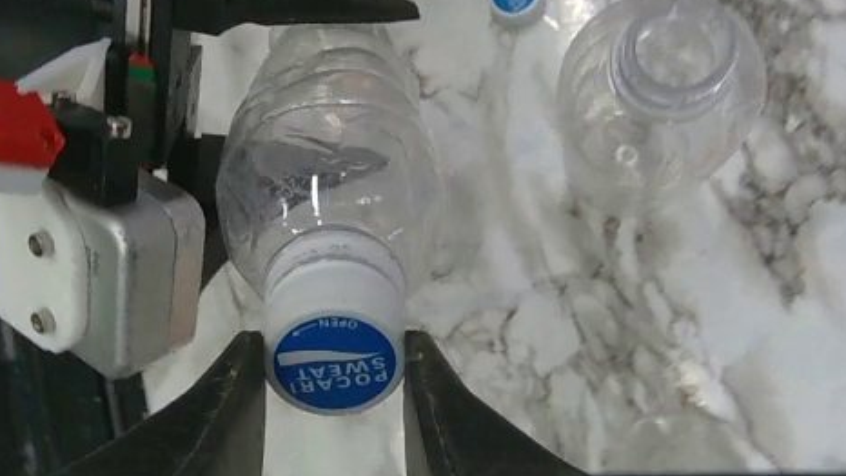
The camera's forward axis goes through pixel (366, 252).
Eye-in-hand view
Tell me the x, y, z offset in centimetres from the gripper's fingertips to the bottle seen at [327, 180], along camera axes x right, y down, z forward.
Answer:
(-0.2, -3.6, 1.0)
